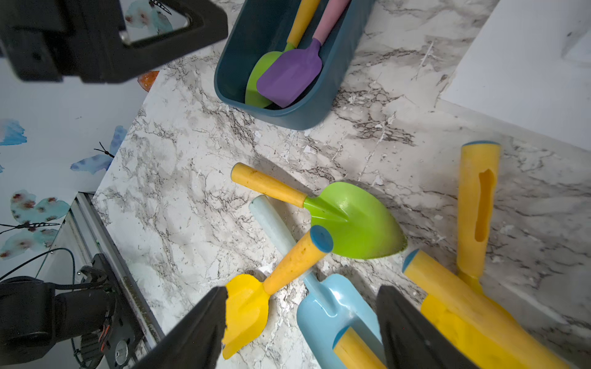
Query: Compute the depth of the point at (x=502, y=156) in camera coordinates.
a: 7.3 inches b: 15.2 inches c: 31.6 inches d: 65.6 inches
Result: a
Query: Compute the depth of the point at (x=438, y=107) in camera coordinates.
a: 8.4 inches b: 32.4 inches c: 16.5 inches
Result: a
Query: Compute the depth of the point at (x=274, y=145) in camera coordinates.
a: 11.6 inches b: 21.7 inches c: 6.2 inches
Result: a
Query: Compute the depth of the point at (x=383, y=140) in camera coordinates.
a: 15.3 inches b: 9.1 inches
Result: b
